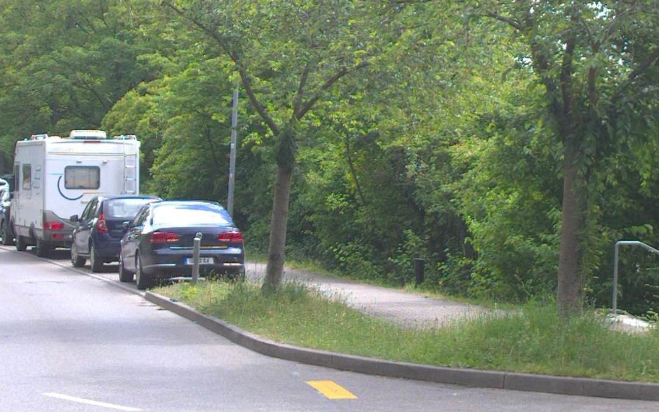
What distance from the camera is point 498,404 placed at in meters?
16.8

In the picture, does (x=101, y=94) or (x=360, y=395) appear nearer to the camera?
(x=360, y=395)

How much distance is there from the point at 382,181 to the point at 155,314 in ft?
41.7

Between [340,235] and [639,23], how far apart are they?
28.4m

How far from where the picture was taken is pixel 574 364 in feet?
59.1

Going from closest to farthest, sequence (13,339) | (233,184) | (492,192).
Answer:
(13,339) → (492,192) → (233,184)

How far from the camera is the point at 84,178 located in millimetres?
47213

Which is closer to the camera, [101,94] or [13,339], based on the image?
[13,339]

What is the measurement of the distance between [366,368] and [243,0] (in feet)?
21.4

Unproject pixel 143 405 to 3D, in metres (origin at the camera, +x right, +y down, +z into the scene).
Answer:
(-1.45, 1.54, 16.19)

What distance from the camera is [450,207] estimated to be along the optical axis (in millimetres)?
35021

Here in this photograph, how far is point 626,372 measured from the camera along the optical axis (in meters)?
17.6

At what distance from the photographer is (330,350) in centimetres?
2020

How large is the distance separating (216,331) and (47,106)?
4939 centimetres

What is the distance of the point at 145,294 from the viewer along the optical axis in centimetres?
3345

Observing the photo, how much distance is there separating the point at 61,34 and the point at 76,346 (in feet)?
169

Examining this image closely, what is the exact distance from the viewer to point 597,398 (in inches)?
679

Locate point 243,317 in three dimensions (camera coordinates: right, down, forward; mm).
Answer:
(-1035, 1333, 25036)

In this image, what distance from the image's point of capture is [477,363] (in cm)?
1855

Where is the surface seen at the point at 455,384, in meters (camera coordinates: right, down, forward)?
(1.10, 1.56, 18.30)

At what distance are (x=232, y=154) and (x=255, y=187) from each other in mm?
3306

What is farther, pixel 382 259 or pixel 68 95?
pixel 68 95

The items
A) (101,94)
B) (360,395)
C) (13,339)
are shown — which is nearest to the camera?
(360,395)
